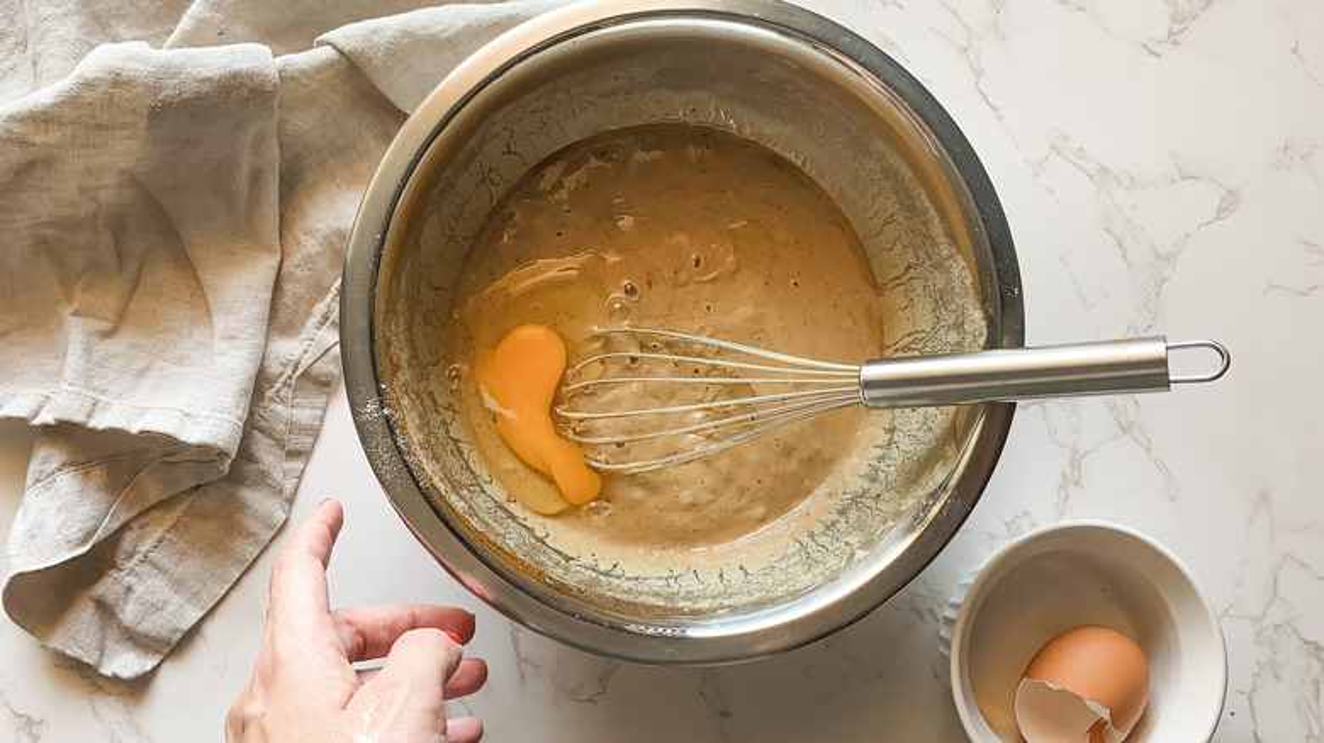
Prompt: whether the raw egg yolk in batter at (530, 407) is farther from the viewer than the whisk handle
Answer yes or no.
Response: Yes.

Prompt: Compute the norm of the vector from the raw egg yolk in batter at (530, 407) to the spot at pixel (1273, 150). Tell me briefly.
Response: I get 31 centimeters.

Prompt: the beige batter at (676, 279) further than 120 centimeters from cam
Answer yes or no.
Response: No.

